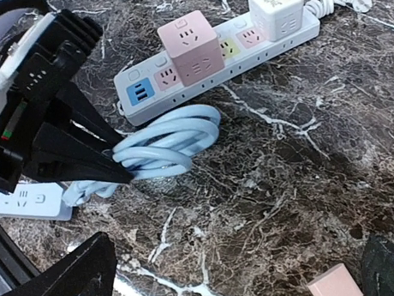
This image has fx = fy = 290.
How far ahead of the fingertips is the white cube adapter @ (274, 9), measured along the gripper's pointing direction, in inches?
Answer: 11.7 inches.
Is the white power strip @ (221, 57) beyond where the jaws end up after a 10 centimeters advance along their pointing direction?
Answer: Yep.
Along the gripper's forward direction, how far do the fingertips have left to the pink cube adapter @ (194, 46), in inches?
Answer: 10.1 inches.
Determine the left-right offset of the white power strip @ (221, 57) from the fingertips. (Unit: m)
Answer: Left by 0.023 meters.
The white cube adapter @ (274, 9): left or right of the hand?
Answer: Right.
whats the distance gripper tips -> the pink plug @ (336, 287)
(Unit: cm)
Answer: 21.1 centimeters.
